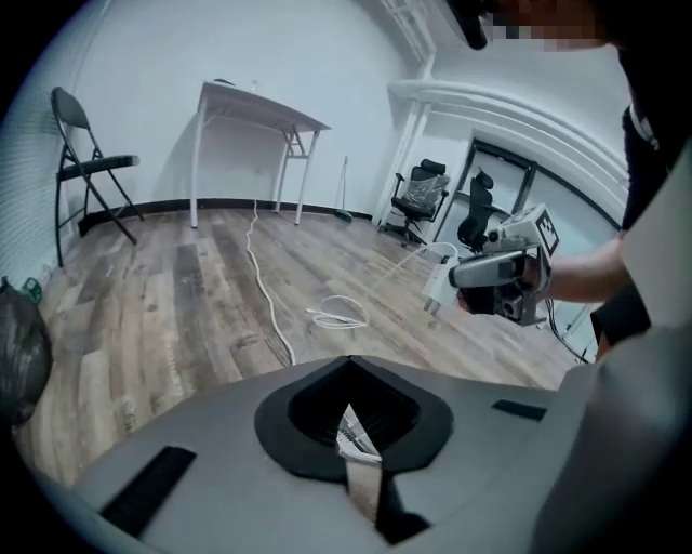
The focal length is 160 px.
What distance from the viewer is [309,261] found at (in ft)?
2.59

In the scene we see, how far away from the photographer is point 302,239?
101.6cm

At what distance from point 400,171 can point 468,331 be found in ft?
7.33

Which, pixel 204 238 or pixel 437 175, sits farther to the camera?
pixel 437 175

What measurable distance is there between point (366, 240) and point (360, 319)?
1022 mm

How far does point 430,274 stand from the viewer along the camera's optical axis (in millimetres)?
1223

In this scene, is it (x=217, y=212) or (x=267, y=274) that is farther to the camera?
(x=217, y=212)

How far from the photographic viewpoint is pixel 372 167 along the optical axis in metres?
2.16

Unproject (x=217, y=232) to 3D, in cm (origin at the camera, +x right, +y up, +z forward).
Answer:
(-72.7, 23.6, 76.0)

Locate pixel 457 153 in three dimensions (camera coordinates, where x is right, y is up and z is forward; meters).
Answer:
(1.471, 1.608, 1.615)

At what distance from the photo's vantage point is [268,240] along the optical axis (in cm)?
85.4

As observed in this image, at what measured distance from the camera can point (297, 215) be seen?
4.039 feet

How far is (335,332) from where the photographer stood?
457 mm

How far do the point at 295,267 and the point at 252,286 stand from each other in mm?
224

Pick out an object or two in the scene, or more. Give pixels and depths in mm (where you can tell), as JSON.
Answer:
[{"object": "white table", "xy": [261, 109]}, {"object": "folding chair", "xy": [87, 162]}, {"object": "charger", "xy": [437, 290], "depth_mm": 168}]

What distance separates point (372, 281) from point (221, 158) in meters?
1.44

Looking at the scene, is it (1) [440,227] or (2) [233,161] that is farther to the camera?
(1) [440,227]

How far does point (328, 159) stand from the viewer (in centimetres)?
160.6
